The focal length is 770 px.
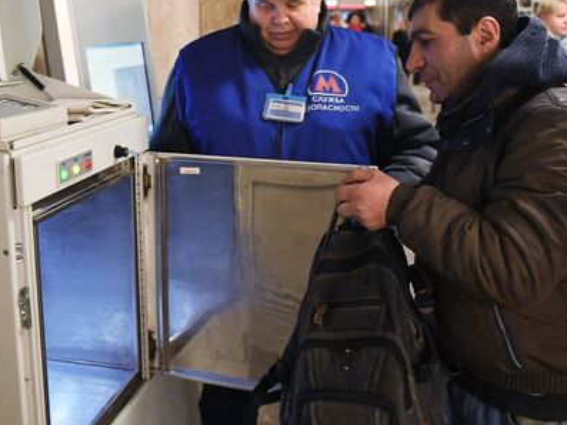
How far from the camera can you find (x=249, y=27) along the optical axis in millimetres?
2173

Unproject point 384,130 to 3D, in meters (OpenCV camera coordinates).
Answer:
(0.29, -0.23, 2.21)

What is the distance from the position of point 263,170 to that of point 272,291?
1.18ft

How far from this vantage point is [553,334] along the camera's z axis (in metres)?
1.51

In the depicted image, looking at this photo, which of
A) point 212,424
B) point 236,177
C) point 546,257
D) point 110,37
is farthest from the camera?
point 110,37

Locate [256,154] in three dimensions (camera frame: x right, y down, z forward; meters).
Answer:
(-0.08, -0.16, 2.16)

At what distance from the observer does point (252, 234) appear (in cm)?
210

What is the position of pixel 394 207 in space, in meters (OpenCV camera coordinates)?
(0.21, -0.01, 1.51)

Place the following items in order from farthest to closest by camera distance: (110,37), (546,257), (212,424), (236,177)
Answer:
(110,37) > (212,424) > (236,177) > (546,257)

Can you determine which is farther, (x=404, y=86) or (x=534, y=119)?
(x=404, y=86)

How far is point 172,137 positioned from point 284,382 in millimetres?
897

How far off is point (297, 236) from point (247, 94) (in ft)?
1.40

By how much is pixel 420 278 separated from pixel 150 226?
2.63ft

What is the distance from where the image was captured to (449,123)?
1587mm

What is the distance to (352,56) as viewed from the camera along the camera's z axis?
7.20ft

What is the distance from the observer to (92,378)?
2232 mm

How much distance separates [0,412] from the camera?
5.10 ft

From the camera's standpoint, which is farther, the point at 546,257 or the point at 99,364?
the point at 99,364

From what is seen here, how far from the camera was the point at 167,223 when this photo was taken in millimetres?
2122

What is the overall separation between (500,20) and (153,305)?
1.20m

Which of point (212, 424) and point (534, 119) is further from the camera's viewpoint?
point (212, 424)

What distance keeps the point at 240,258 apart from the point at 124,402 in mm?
518

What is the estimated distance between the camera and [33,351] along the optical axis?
1.54 meters
